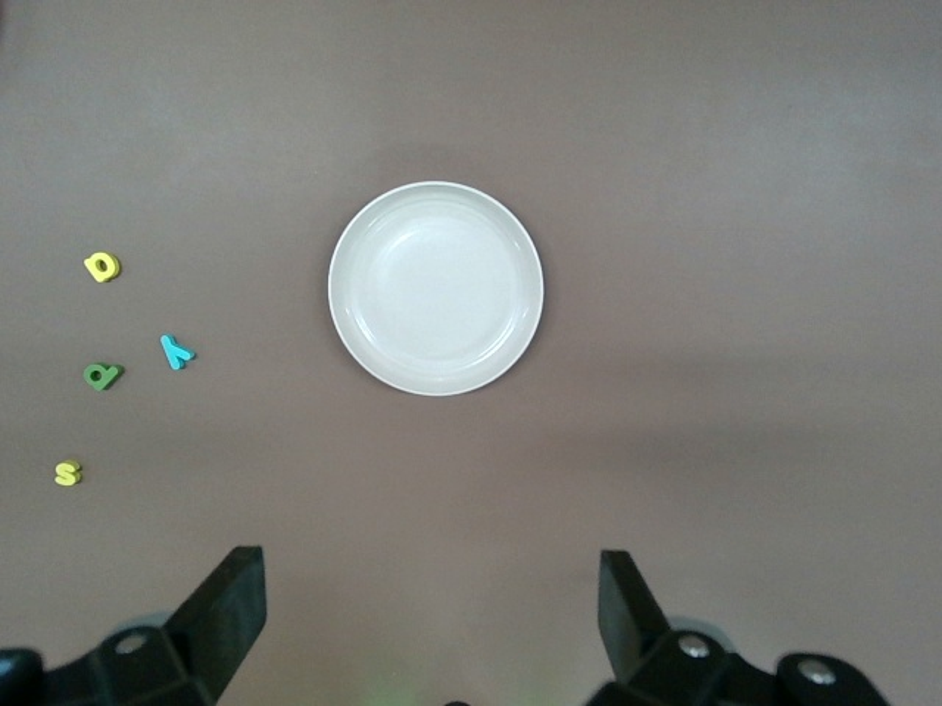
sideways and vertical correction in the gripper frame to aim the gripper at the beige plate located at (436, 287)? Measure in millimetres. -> left 22 millimetres / up 79 millimetres
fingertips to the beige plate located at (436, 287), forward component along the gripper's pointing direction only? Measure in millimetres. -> about 394 millimetres
